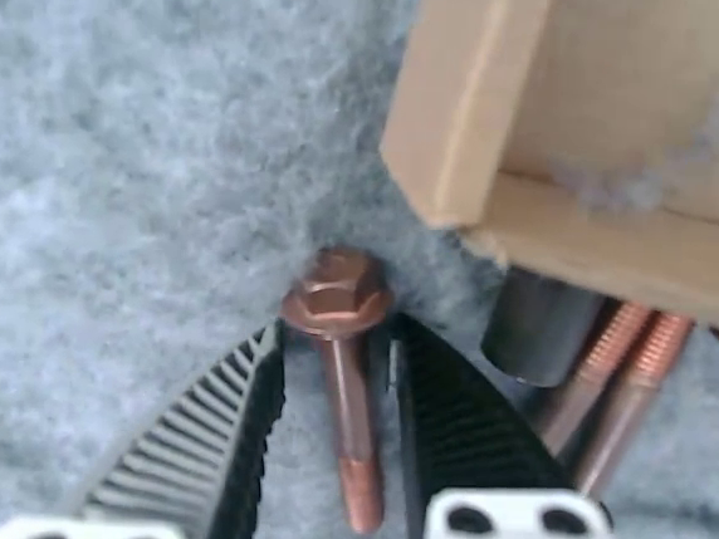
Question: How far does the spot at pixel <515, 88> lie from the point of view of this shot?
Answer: about 2.8 inches

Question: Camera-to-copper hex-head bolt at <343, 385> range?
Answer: about 4.6 inches

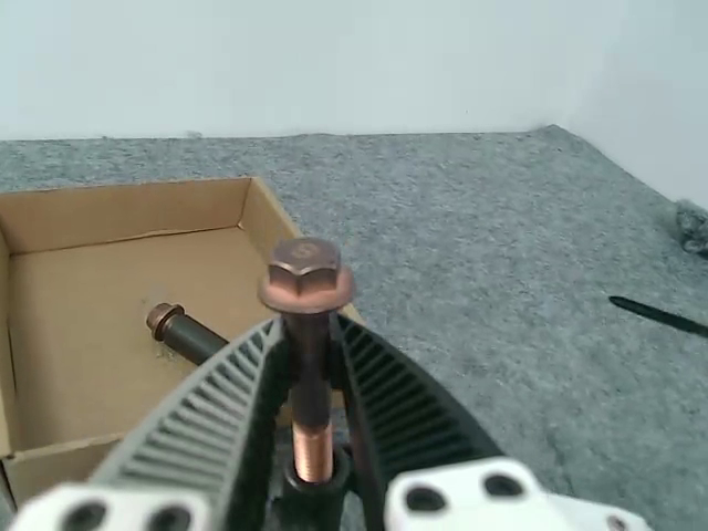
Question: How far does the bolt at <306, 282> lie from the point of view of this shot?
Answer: about 4.2 inches

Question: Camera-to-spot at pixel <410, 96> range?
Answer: about 22.1 inches

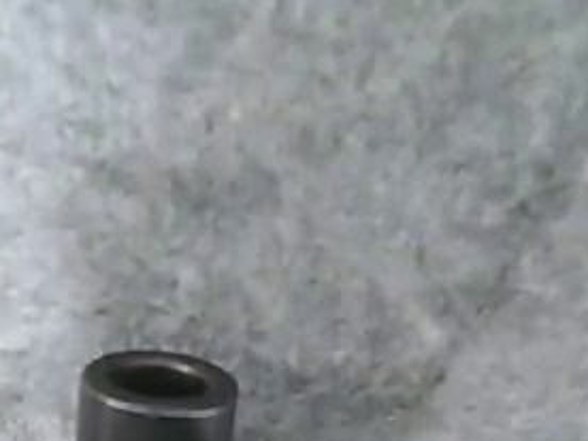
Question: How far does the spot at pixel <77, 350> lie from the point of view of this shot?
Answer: about 4.9 inches

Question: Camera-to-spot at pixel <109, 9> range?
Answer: about 4.4 inches

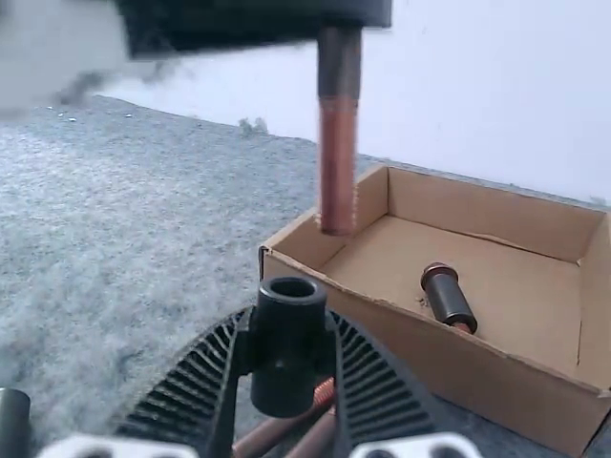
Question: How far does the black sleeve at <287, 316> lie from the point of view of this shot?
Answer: about 4.2 inches

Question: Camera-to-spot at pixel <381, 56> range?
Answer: about 16.0 inches

